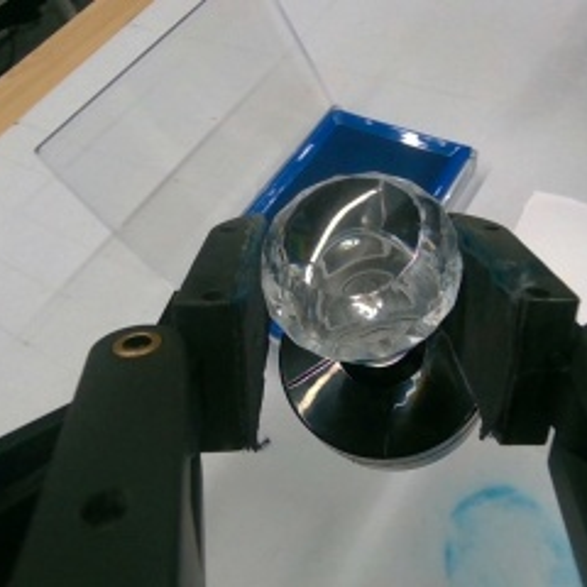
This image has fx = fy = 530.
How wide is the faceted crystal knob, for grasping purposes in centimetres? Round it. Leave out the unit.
4
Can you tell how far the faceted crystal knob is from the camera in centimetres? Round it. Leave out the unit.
9
